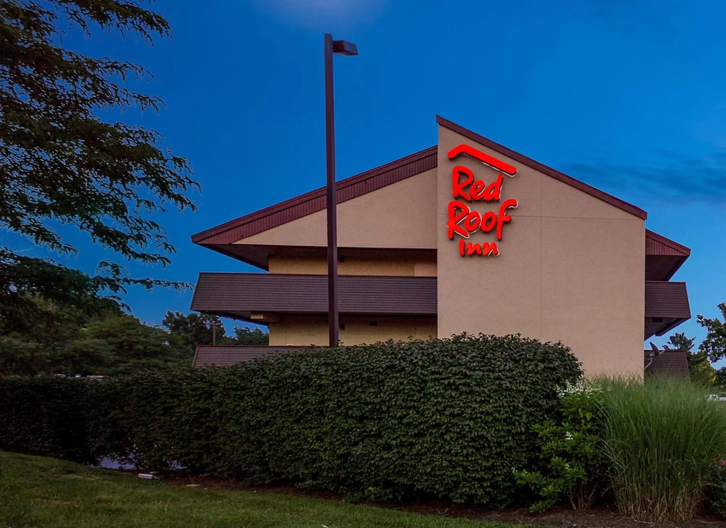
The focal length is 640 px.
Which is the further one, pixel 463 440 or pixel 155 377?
pixel 155 377

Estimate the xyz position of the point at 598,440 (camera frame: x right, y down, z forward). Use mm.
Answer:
(2862, 2147, 7738)

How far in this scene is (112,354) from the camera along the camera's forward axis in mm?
38969

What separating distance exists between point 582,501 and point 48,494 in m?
7.00

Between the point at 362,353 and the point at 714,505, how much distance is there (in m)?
4.70

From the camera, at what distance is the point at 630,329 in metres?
20.5

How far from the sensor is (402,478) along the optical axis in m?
8.36

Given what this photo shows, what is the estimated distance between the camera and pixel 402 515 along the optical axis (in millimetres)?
7812

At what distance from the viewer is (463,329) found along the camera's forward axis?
20625mm

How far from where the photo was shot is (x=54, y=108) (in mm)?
11094

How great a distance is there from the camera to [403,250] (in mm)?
21844

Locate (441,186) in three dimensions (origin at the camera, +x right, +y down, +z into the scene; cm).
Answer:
(258, -254, 2100)

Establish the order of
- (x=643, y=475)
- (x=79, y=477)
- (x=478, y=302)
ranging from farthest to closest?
(x=478, y=302), (x=79, y=477), (x=643, y=475)

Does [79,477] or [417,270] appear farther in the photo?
[417,270]

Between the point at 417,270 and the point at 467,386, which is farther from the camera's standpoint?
the point at 417,270

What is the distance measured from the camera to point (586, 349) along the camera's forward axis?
2048cm

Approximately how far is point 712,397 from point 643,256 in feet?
46.5

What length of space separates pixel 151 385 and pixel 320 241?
1003 cm

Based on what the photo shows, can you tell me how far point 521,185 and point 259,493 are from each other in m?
14.7

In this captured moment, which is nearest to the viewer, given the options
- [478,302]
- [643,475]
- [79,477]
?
[643,475]

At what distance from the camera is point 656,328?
24219 millimetres

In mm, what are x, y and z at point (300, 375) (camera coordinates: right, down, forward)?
(-940, 1671, 9562)

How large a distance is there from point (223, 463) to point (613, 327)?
47.4 ft
